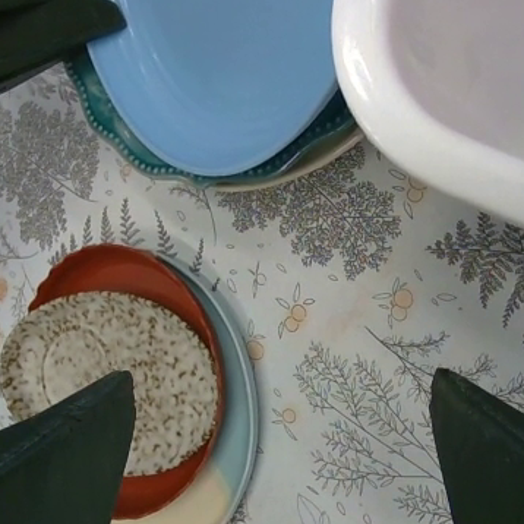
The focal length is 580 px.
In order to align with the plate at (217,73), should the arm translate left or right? left
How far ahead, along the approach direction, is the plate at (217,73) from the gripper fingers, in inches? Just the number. 6.7
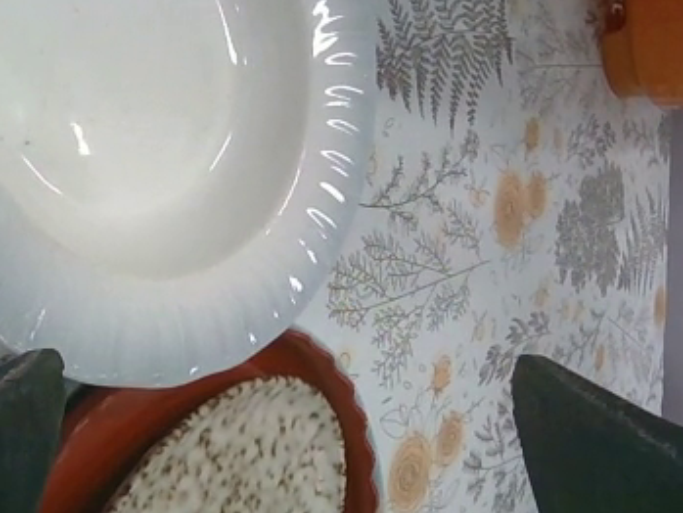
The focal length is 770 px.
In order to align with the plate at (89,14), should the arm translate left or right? left
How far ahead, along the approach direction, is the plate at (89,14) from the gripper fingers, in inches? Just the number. 4.4
